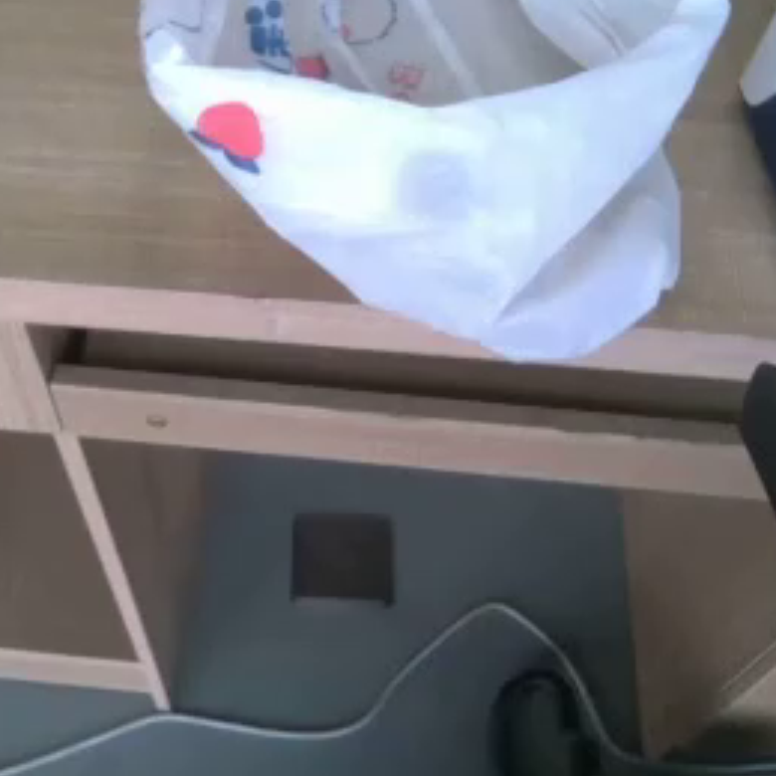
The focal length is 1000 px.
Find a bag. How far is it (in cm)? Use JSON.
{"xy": [422, 73], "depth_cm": 51.2}
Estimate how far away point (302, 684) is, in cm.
107.5
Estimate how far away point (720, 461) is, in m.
0.521
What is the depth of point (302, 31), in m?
0.508
